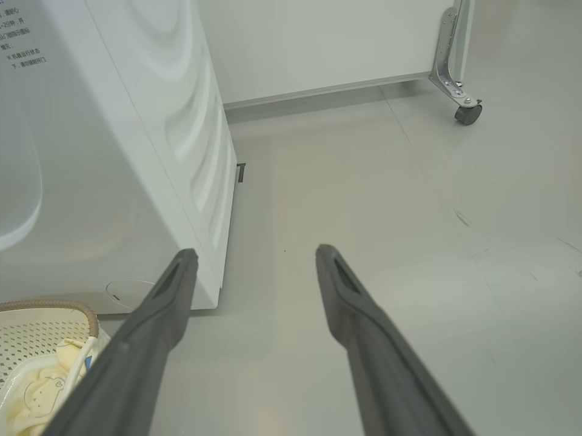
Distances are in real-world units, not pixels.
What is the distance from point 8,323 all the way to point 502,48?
157.7 cm

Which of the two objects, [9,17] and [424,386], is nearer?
[424,386]

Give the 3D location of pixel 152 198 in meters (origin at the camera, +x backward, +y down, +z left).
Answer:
(-0.302, -0.020, 0.145)

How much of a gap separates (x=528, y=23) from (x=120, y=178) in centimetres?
165.0

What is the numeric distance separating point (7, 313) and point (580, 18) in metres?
1.994

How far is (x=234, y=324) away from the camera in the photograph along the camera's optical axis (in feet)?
1.640

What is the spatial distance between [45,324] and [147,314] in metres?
0.509

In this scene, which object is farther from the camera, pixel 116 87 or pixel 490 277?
pixel 490 277

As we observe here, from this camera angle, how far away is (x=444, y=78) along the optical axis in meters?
0.882

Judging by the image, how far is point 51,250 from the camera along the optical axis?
35.5 cm

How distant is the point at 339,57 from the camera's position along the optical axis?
845 millimetres

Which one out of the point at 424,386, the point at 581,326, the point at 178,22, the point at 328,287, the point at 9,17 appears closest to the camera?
the point at 424,386

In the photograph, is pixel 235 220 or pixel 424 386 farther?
pixel 235 220

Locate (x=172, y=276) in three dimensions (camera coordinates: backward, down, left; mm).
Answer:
(-90, 18, 37)

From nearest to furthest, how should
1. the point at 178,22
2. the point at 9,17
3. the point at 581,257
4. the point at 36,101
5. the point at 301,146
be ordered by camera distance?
the point at 9,17 < the point at 36,101 < the point at 178,22 < the point at 581,257 < the point at 301,146

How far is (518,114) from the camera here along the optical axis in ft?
2.737

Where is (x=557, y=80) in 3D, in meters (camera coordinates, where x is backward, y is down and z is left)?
(-0.928, -0.402, -0.775)

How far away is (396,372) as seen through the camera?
0.071 m

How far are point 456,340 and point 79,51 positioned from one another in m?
0.561

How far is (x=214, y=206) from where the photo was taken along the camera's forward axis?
50.9 centimetres

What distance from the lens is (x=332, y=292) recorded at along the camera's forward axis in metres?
0.094

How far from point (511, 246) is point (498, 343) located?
191mm

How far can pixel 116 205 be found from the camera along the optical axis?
0.997ft
